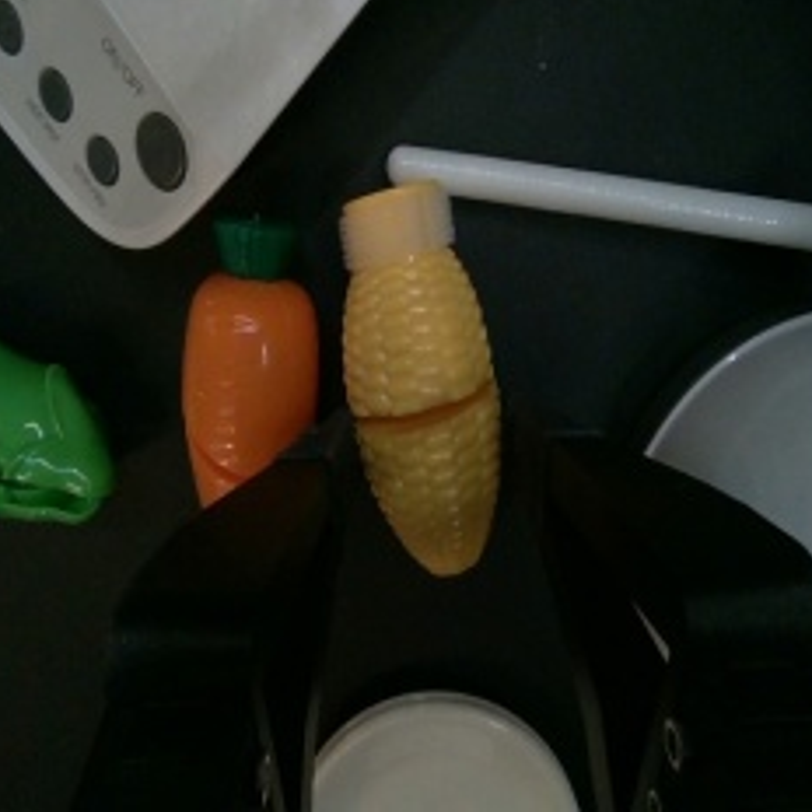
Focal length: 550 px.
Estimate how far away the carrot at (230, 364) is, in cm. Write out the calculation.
Physical size ≈ 3.3 cm
Opposite edges: (183, 364), (316, 364)
Apparent size = 316 - 183 = 133 px
Distance from the camera = focal length × physical size / apparent size = 550 × 3.3 / 133 = 13.6 cm
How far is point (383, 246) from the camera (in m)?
0.134
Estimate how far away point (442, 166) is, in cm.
14.8
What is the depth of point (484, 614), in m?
0.181
